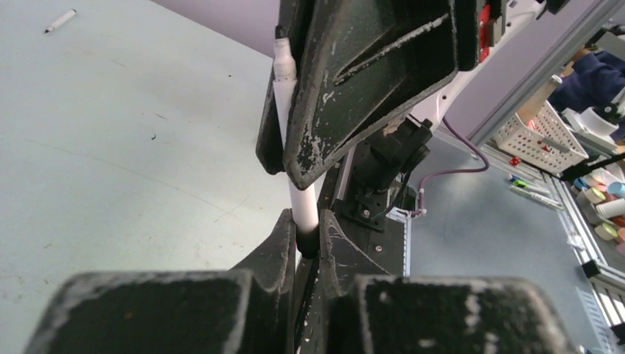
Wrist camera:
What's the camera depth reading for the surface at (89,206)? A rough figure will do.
35 centimetres
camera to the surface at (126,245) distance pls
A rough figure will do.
33 centimetres
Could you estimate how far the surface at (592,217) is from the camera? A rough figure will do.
235 centimetres
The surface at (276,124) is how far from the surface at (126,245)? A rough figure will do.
31 centimetres
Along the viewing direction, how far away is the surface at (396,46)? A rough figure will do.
11 centimetres
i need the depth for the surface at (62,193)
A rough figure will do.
35 centimetres
